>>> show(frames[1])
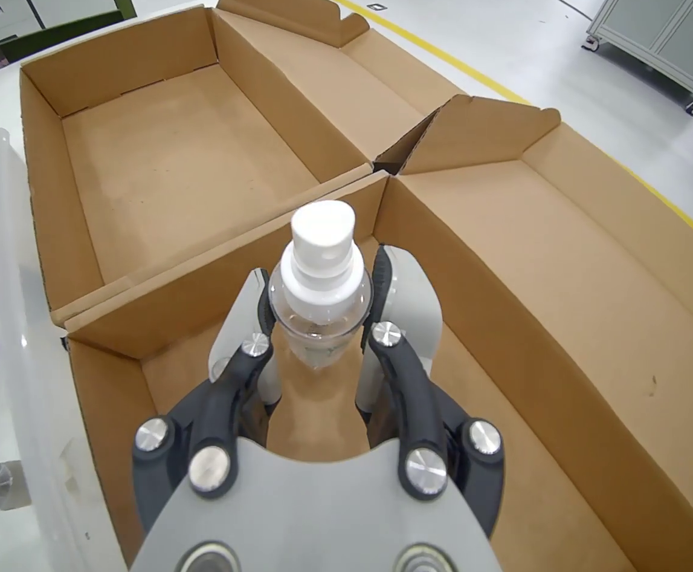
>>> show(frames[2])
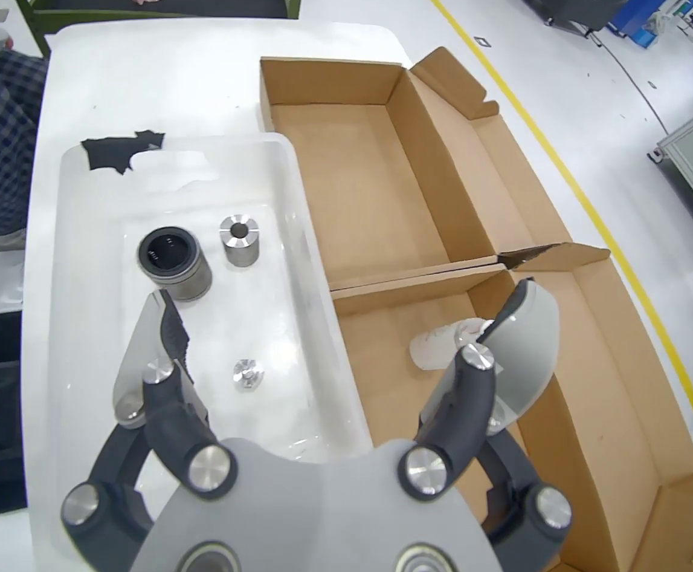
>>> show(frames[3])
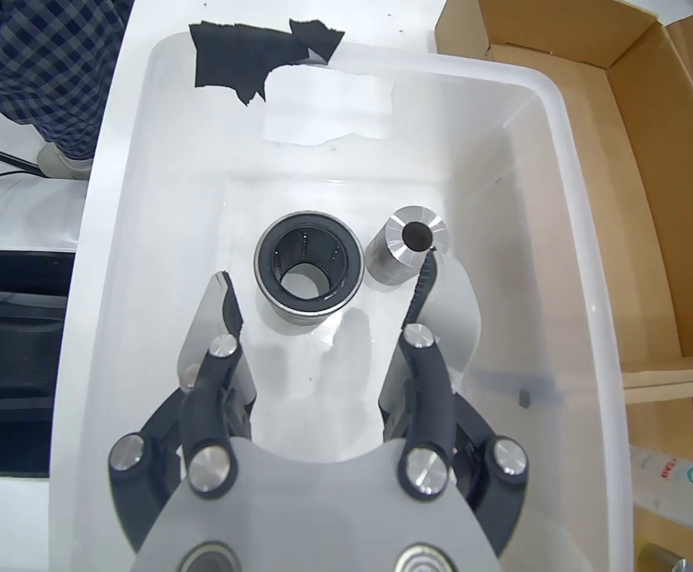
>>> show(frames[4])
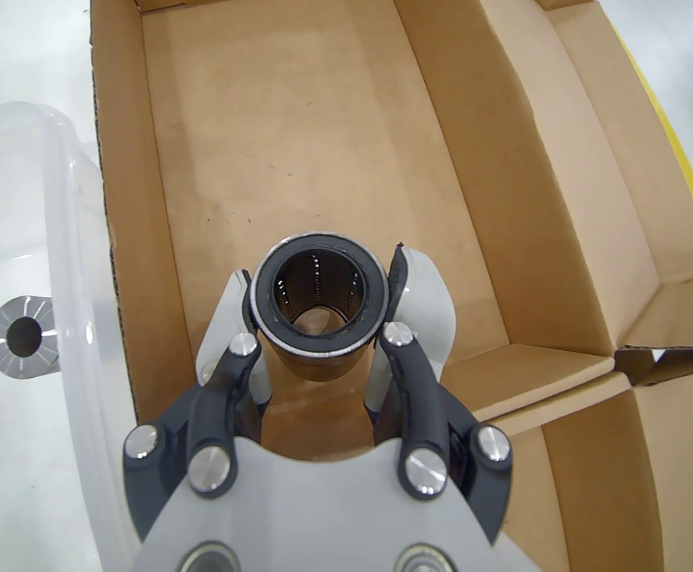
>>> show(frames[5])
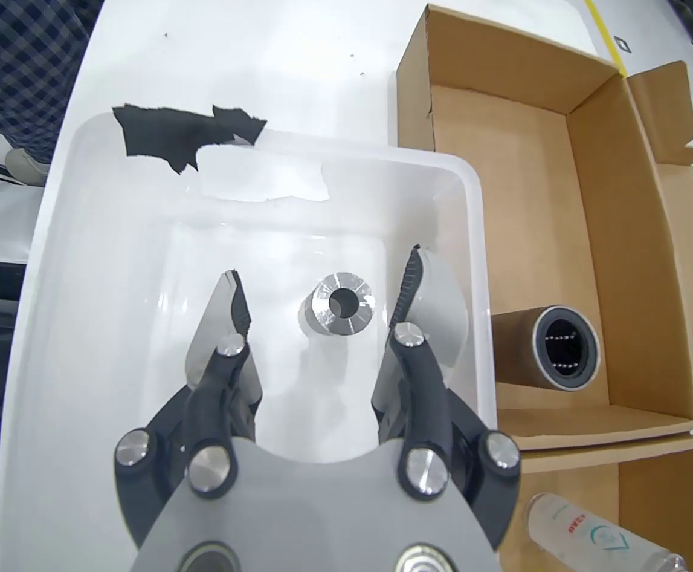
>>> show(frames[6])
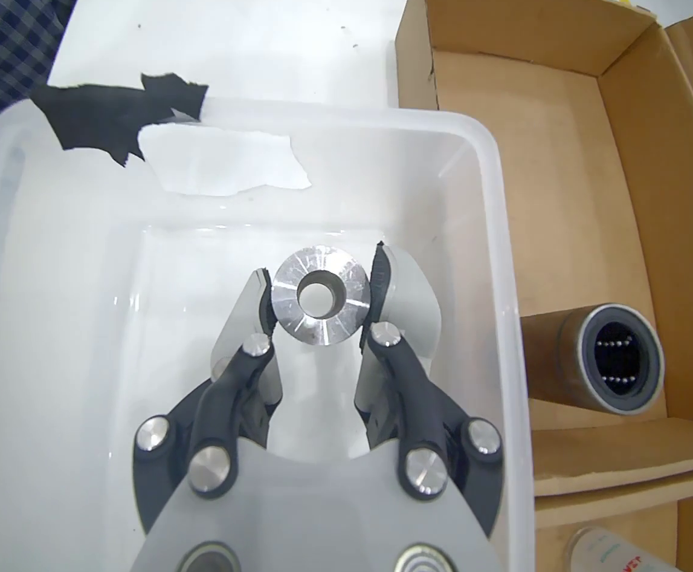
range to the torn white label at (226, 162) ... 13cm
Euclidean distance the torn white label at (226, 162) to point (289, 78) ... 14cm
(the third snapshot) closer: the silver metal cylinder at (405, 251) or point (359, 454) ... The silver metal cylinder at (405, 251)
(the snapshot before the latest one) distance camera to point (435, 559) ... 5cm
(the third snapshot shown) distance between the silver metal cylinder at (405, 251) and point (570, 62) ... 32cm
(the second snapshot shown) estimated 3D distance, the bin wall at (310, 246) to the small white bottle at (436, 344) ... 15cm
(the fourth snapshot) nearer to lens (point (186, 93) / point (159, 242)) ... Point (159, 242)
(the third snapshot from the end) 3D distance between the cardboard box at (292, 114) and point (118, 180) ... 12cm
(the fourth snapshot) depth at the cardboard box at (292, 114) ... 20cm
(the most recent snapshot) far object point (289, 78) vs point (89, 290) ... Point (289, 78)
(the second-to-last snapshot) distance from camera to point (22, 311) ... 17cm
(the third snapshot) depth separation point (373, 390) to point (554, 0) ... 3cm
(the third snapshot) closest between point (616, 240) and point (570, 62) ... Point (616, 240)
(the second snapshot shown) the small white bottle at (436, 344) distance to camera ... 28cm
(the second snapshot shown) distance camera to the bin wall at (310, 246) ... 24cm
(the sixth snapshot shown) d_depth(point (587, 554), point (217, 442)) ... 11cm
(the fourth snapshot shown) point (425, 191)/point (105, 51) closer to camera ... Point (105, 51)
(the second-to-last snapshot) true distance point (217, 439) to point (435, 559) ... 5cm
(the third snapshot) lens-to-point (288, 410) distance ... 18cm
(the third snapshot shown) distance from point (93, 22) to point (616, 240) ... 58cm
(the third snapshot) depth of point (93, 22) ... 27cm
